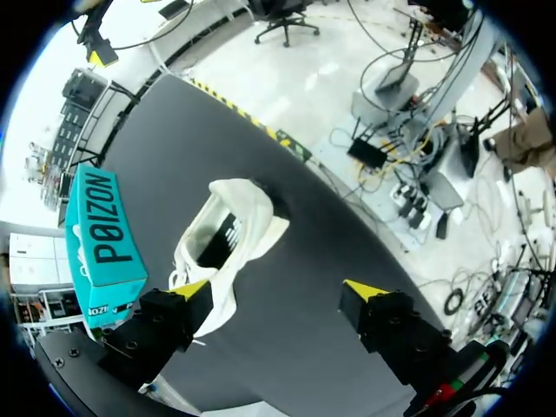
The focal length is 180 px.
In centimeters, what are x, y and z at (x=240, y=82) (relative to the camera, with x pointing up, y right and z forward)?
(114.3, -33.5, 127.8)

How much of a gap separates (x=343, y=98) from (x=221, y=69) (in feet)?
4.181

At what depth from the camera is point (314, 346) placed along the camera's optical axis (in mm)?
235

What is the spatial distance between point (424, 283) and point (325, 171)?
0.917 m

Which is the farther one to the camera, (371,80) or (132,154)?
(371,80)

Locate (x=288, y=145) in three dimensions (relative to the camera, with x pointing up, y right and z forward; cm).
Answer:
(42.1, 6.3, 108.9)

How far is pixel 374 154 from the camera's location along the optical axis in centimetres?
83.3

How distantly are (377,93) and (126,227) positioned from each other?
110.5 cm

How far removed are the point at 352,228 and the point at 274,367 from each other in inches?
11.05

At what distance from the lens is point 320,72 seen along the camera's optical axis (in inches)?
43.44

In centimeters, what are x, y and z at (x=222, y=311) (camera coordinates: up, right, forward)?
(-15.3, -8.7, 24.9)

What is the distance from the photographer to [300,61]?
1.159 metres

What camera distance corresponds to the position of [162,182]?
0.349 m

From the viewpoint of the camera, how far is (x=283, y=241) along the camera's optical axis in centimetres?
26.7

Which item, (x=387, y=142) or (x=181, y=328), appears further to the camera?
(x=387, y=142)

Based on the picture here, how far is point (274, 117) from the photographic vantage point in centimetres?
114.5

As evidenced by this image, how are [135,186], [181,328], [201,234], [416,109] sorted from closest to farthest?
[181,328]
[201,234]
[135,186]
[416,109]

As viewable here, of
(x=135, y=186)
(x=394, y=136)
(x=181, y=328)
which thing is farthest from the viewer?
(x=394, y=136)

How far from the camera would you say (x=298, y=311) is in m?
0.249

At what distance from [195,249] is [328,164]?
854 millimetres

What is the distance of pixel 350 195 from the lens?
0.897 metres

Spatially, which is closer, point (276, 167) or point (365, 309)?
point (365, 309)

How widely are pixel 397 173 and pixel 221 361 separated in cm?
103.1
